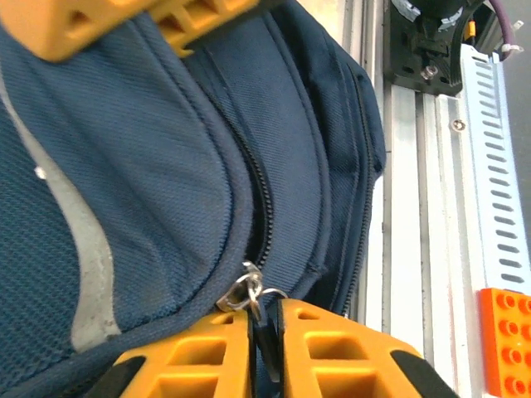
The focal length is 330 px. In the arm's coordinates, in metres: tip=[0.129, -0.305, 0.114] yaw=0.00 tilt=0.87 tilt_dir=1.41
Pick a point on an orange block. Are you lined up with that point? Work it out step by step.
Orange block: at (506, 332)
Going straight down, the gripper lands at: (269, 319)
Gap right in the image ≈ 0.171 m
Gap up in the image ≈ -0.003 m
Image right, in the arm's axes = (cos(yaw), sin(yaw)) = (cos(0.00), sin(0.00)) = (1.000, 0.000)
Image up, in the arm's axes = (-sin(yaw), cos(yaw)) = (0.000, 1.000)
Move = gap right × image right + gap up × image up = 0.171 × (1.000, 0.000) + (-0.003) × (0.000, 1.000) = (0.171, -0.003) m
Goal = tip + move = (0.129, -0.305) + (0.171, -0.003) = (0.300, -0.308) m
Distance to move = √(0.171² + (-0.003)²) = 0.171 m
Lined up (within 0.02 m)? 0.171 ≥ 0.02, so no
